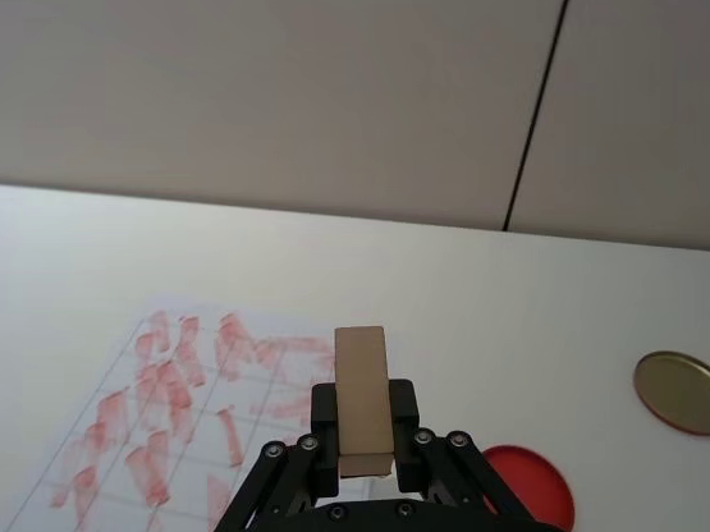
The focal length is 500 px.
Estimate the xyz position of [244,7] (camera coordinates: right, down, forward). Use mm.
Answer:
(-85, -201, 388)

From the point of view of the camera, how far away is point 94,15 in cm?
40.7

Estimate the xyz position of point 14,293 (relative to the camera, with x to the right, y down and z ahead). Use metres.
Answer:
(-0.275, 0.022, 0.402)

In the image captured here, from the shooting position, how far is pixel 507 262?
0.443 metres

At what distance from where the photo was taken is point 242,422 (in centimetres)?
32.9

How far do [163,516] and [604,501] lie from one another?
0.261 meters

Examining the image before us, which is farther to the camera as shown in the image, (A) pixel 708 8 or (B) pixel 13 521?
(A) pixel 708 8

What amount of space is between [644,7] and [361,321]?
0.999 feet

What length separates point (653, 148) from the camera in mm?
414

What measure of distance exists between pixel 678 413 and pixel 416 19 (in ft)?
1.109

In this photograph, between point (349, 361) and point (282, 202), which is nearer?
point (349, 361)

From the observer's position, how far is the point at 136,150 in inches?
18.84

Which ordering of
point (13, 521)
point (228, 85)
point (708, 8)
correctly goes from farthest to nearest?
point (228, 85), point (708, 8), point (13, 521)

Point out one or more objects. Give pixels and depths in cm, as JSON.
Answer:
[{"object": "stamp", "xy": [361, 395], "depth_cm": 16.3}]

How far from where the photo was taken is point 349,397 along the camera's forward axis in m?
0.162

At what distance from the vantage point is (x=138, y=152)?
480 mm

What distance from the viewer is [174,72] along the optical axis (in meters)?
0.427

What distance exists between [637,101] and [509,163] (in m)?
0.106
